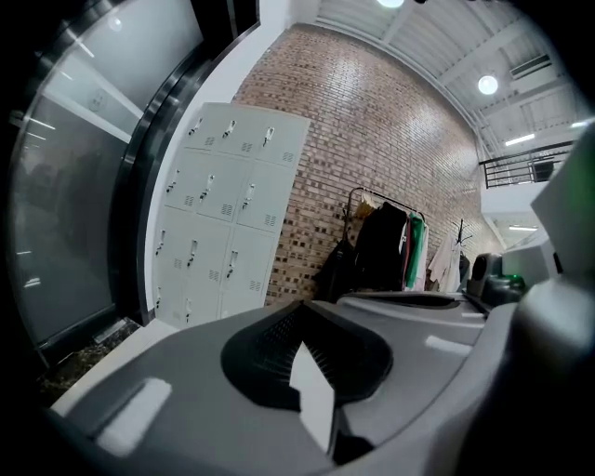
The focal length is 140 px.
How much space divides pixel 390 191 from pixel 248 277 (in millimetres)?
1757

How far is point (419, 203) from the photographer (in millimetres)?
1557

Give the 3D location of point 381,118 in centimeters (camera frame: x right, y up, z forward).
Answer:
(113.3, 161.4, 141.0)

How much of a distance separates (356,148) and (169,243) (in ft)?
6.498

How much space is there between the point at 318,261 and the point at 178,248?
1198 mm

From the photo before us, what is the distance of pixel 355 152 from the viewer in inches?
54.22

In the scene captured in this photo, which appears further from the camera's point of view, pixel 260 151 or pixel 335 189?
pixel 335 189

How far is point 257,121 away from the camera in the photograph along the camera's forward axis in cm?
82.7

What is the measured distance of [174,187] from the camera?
0.769 metres

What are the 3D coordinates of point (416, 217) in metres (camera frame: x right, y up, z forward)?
(1.144, 0.188, 1.129)

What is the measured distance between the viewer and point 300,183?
131.6cm

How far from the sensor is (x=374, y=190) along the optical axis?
1.435 meters

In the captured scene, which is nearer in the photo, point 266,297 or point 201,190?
point 201,190

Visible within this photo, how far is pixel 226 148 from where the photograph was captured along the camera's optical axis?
2.661 ft

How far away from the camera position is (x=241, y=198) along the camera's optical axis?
851 millimetres

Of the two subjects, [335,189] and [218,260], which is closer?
[218,260]

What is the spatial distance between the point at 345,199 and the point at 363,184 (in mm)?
301

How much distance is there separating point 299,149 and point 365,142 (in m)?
1.063

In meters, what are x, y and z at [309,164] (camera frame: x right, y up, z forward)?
(0.104, 0.726, 1.313)

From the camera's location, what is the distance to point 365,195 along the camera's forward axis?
114.1cm

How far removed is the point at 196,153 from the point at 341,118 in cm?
157.1
